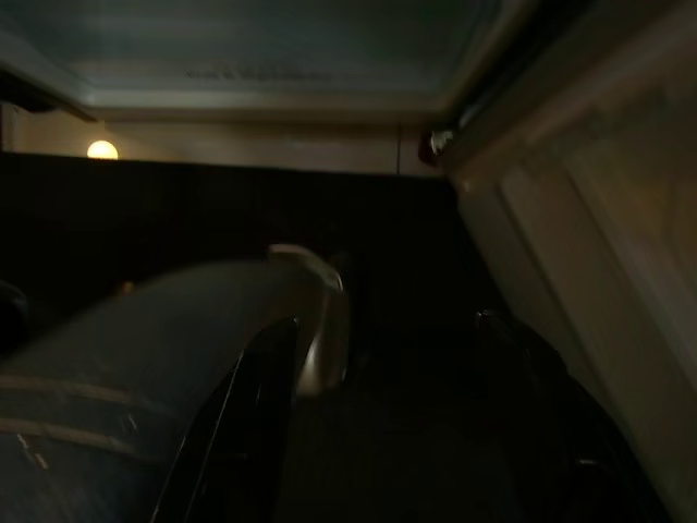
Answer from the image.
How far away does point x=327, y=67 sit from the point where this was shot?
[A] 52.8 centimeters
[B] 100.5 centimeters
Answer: A
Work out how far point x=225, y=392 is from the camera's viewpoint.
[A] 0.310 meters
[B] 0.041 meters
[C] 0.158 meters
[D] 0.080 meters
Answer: D
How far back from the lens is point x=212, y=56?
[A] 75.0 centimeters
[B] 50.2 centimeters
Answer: B
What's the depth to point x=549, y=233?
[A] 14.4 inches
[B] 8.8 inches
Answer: A
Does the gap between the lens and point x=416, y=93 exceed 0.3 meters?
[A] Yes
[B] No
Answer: A
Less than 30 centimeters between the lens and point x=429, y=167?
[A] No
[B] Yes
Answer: A
